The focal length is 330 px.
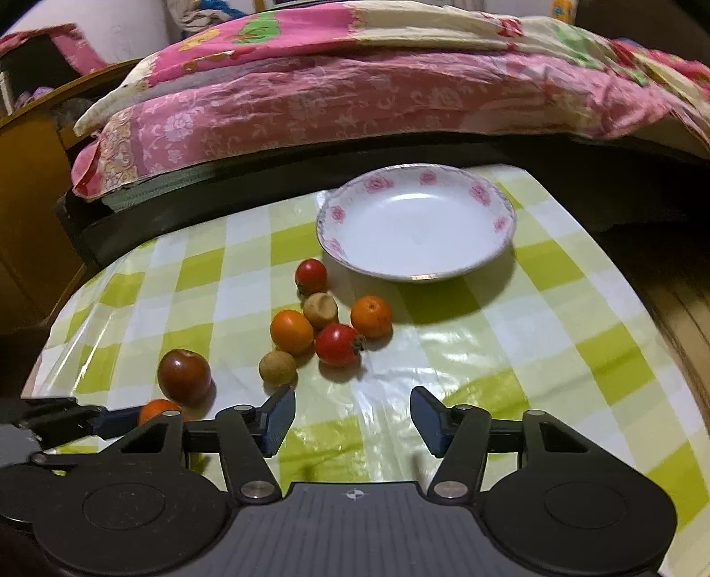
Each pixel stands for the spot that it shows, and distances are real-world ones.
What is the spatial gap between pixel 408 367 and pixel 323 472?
0.092 metres

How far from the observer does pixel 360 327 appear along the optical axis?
0.236 m

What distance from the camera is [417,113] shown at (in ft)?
1.111

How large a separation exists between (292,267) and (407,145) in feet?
0.685

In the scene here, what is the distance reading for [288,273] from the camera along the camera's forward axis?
1.017ft

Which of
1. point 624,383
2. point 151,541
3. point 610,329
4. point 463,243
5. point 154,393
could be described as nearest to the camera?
point 151,541

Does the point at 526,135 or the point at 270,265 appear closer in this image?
the point at 270,265

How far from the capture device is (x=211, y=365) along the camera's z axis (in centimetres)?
25.0

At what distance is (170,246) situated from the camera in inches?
14.68

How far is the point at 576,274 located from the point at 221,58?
471 mm

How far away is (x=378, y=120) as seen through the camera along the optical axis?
13.64 inches

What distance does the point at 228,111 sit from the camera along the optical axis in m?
0.320

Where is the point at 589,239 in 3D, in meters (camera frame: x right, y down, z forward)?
(0.239, -0.075, 0.270)

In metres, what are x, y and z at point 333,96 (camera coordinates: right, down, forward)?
(-0.028, -0.250, 0.321)

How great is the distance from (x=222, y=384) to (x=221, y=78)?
37.3cm

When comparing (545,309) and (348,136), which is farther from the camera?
(348,136)

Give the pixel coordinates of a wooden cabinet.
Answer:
[31, 186]

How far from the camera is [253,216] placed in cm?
37.6
